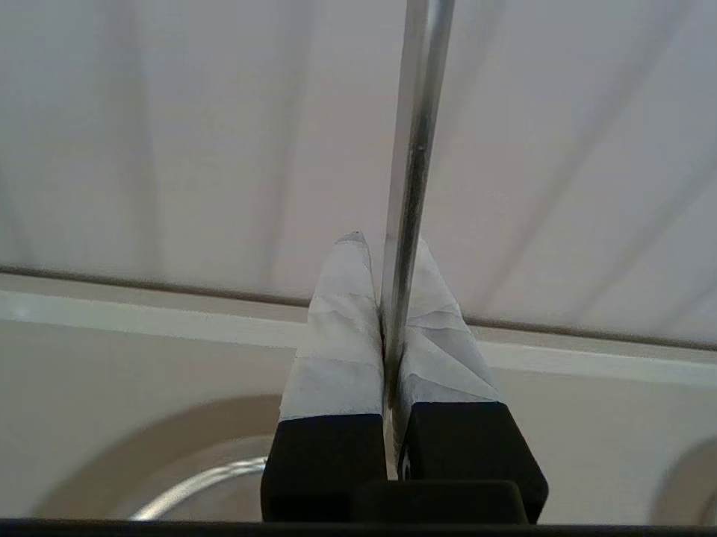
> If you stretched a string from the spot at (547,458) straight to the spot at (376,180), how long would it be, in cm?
23.2 cm
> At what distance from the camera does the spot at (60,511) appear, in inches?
9.9 in
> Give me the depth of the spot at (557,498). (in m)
0.329 m
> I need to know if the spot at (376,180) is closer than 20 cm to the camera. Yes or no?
No
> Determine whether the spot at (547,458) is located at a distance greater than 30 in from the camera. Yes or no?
No
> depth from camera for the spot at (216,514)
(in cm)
27.1 cm
